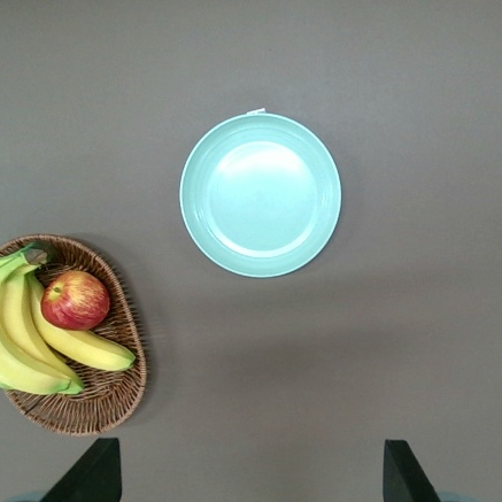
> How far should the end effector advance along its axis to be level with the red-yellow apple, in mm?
Approx. 371 mm
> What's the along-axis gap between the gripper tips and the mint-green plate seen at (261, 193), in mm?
Approx. 413 mm
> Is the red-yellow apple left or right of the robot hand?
Left
